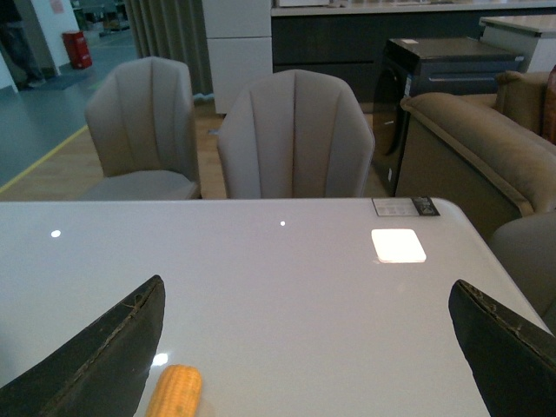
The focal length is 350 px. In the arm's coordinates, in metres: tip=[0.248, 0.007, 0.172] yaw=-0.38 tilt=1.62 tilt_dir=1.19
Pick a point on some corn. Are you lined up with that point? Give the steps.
Corn: at (175, 391)
Where the gripper would land if lowered straight down: below the picture
Gap right in the picture ≈ -0.133 m
Gap up in the picture ≈ 0.170 m
Picture right, in the arm's axes = (cos(yaw), sin(yaw)) = (cos(-0.38), sin(-0.38)) = (0.929, -0.371)
Picture up, in the arm's axes = (-sin(yaw), cos(yaw)) = (0.371, 0.929)
Move = gap right * picture right + gap up * picture up = -0.133 * (0.929, -0.371) + 0.170 * (0.371, 0.929) = (-0.060, 0.207) m
Target = tip + move = (0.248, 0.007) + (-0.060, 0.207) = (0.188, 0.214) m
Distance to move = sqrt((-0.060)^2 + 0.207^2) = 0.216 m
Lined up (within 0.02 m)? 0.216 >= 0.02, so no
